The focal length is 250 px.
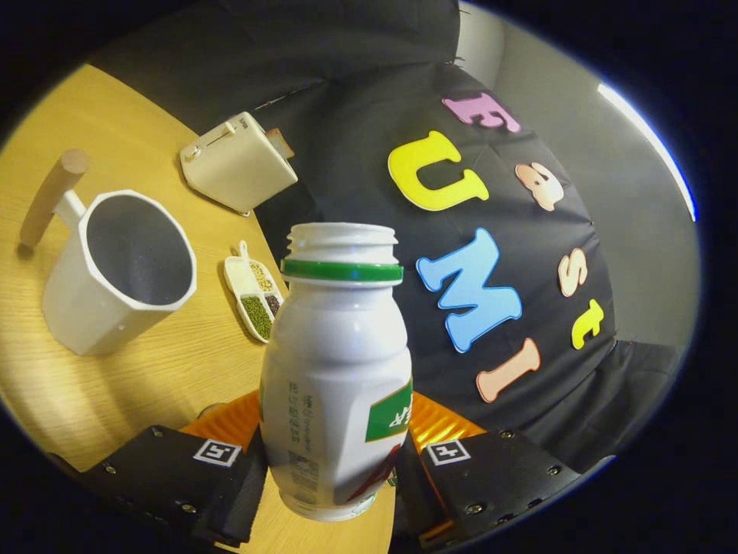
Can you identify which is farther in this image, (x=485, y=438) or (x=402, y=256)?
(x=402, y=256)

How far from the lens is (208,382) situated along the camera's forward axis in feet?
0.548

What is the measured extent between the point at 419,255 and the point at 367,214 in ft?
0.633

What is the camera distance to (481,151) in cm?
67.6

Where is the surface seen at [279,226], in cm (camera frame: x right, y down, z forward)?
(-25.3, -16.9, 67.7)

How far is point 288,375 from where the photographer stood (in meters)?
0.068

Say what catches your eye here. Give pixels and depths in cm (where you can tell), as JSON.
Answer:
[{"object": "black cloth wall", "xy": [360, 92]}, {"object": "mug", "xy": [119, 269]}, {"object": "wooden table", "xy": [91, 399]}, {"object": "toaster", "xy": [237, 161], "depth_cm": 30.5}]

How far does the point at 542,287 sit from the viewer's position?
0.682 m

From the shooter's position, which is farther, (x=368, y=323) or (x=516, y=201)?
(x=516, y=201)

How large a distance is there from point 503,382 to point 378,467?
821mm

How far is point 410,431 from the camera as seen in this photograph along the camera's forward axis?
84 millimetres

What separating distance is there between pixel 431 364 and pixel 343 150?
769mm

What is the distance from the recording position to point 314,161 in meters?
0.671

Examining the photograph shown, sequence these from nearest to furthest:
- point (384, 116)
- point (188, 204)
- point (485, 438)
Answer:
point (485, 438)
point (188, 204)
point (384, 116)

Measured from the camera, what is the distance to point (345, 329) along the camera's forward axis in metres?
0.070

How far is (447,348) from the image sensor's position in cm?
68.0

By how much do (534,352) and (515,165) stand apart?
2.357ft

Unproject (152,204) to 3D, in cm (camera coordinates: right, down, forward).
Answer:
(-10.4, -4.4, 8.5)
